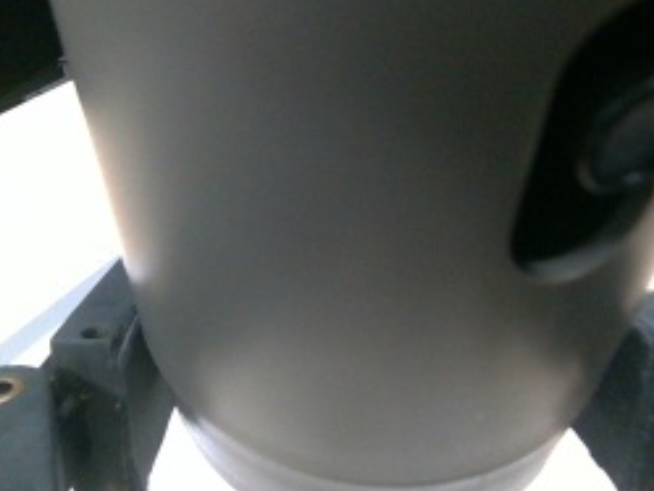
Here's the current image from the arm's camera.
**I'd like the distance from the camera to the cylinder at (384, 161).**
approximately 0.039 metres

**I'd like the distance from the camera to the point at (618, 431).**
approximately 0.080 metres

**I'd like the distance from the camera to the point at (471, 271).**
approximately 0.046 metres

